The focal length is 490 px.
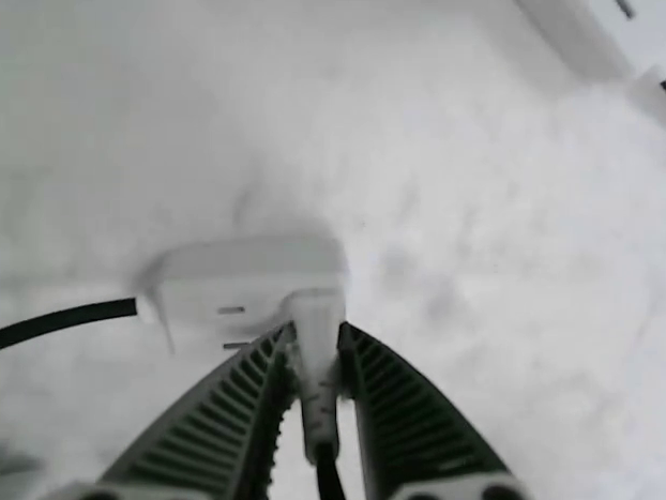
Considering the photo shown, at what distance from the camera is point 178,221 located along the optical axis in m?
0.12

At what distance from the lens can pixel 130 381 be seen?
0.447ft

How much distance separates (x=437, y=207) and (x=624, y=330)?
0.208 ft

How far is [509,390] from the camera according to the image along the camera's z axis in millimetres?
140

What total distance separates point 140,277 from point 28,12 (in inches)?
2.54

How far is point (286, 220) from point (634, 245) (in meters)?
0.09

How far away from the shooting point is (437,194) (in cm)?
11.7

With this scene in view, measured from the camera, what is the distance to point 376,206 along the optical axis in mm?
118

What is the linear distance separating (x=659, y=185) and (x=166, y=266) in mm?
122

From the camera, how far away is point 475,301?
5.07 inches

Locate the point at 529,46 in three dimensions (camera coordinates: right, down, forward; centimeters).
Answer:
(4.2, -4.4, 10.5)

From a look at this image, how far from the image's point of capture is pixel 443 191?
0.383 ft

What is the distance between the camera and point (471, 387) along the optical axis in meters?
0.14

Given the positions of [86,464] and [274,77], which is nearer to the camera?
[274,77]

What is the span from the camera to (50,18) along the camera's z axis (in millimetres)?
103

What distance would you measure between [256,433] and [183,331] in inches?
1.87

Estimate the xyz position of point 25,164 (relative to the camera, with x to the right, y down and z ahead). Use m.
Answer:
(-0.073, -0.020, 0.115)

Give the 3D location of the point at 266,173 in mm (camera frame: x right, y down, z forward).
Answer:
(-16, -18, 115)

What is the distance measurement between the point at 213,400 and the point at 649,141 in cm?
11.2

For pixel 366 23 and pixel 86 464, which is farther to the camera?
pixel 86 464
